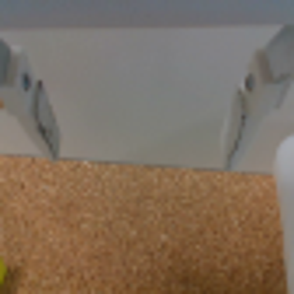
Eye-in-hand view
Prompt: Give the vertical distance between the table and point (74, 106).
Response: 3.9 centimeters

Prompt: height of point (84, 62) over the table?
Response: 8.0 centimeters

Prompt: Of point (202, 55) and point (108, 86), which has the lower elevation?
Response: point (108, 86)

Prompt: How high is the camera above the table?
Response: 25.7 centimeters

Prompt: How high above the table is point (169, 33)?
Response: 11.3 centimeters

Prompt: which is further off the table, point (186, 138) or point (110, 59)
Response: point (110, 59)

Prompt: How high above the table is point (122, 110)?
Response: 4.0 centimeters

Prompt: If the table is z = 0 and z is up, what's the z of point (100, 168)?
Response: 0.0 centimeters

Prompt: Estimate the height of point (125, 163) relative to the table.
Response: 0.0 centimeters

